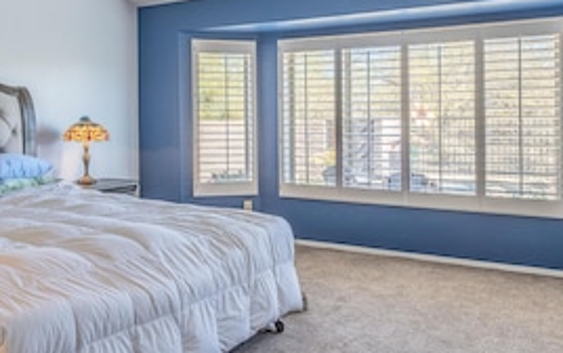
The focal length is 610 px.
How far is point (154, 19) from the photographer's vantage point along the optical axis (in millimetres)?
6093

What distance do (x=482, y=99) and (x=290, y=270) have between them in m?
2.59

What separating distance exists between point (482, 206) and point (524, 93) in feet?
3.23

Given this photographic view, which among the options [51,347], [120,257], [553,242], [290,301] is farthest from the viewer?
[553,242]

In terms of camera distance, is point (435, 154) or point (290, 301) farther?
point (435, 154)

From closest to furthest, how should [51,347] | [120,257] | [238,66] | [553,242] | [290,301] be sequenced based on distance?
[51,347]
[120,257]
[290,301]
[553,242]
[238,66]

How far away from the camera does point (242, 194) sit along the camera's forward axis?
619 centimetres

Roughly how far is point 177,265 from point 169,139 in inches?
141

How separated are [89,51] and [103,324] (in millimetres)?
4038

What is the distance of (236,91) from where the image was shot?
20.1 feet

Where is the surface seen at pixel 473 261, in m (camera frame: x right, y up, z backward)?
(1.60, -0.71, -5.47)

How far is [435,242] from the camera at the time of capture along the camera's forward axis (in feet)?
18.3

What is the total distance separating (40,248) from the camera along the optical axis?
8.00ft

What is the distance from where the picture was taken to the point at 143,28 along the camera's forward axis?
20.2 ft

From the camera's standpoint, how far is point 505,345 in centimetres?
362

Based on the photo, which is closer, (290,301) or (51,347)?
(51,347)

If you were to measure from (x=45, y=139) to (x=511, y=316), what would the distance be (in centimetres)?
389

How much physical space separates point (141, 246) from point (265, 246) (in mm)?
885

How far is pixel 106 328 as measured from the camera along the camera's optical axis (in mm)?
2155

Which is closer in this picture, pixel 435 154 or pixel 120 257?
pixel 120 257

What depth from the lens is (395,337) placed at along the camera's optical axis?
3.66 metres

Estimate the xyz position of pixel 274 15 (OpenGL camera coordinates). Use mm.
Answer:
(-92, 1476, -5542)

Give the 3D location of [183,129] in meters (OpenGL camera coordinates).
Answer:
(-1.01, 0.48, -6.04)
